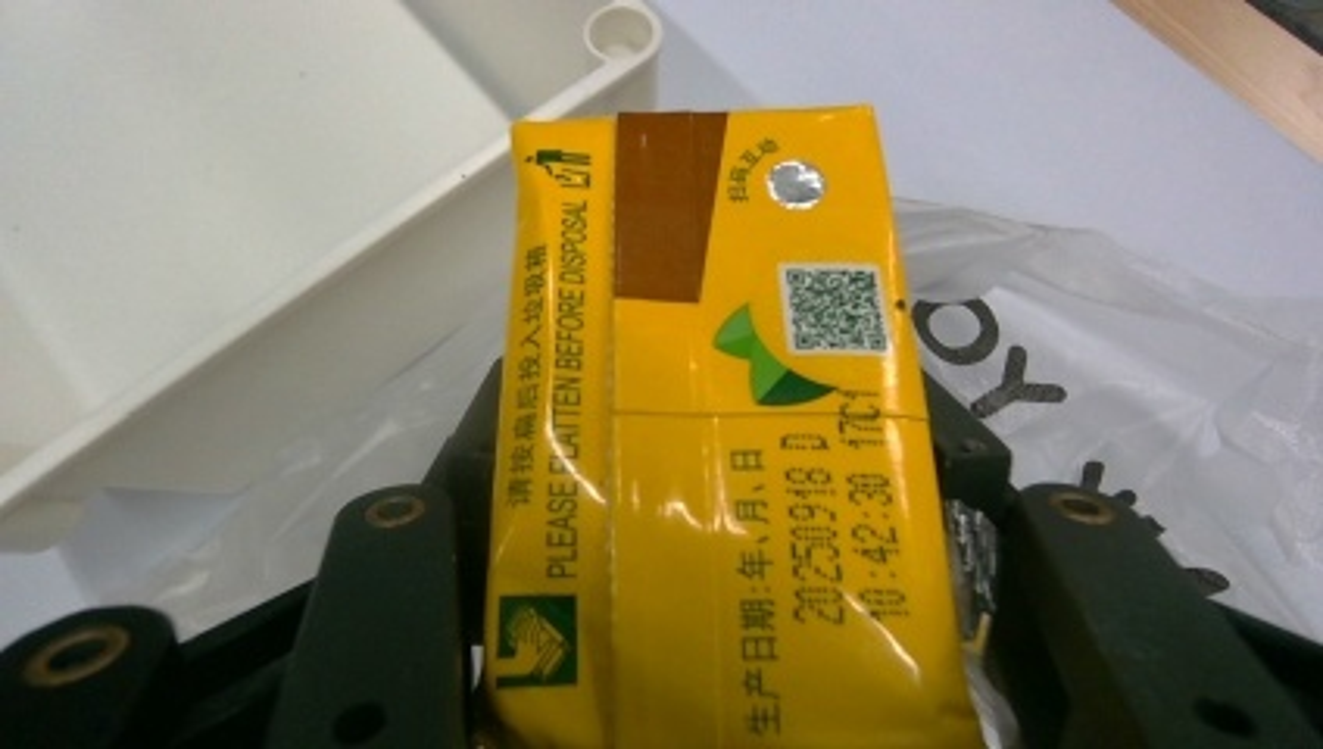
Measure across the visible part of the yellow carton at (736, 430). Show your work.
Physical span ≈ 4.6 cm
Endpoints: (501, 436), (925, 426)
Apparent span = √((925 − 501)² + (436 − 426)²) = 424 px
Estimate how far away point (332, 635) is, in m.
0.056
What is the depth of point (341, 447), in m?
0.206
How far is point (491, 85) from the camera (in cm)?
25.0
